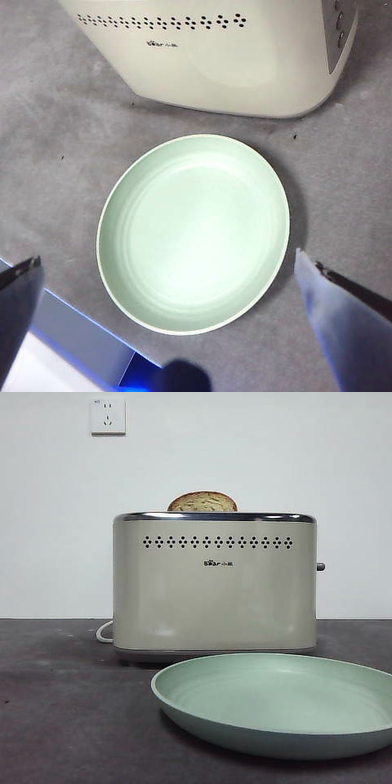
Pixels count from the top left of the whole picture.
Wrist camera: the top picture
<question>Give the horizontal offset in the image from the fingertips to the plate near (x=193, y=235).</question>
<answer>2 cm right</answer>
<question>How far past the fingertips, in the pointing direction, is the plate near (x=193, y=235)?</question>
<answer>About 22 cm</answer>
